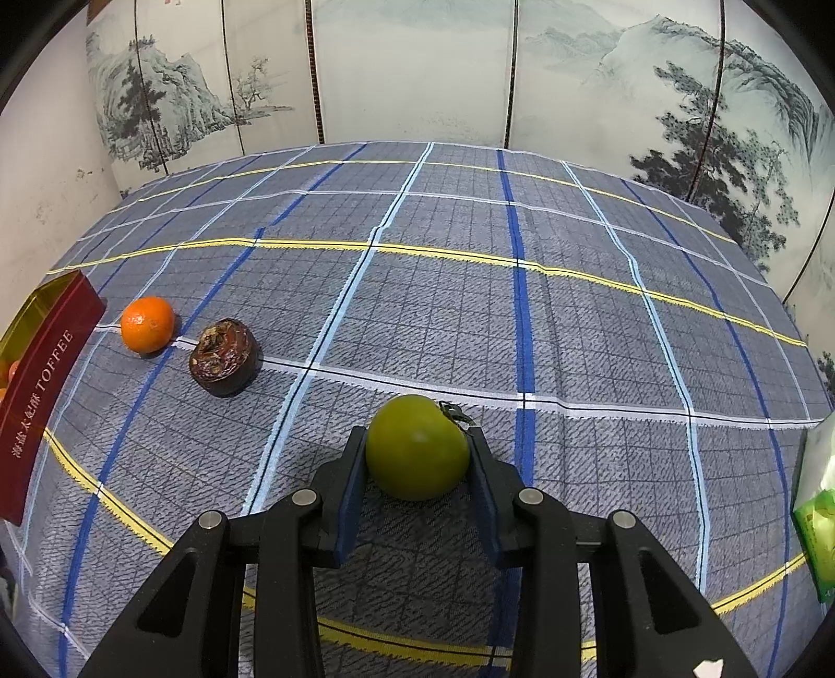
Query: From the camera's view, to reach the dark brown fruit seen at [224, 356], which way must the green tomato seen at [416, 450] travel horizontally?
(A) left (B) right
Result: (A)
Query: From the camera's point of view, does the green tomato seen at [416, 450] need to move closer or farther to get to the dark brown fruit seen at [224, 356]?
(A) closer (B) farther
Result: (B)
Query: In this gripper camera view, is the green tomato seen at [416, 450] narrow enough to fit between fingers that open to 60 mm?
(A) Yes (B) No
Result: (A)
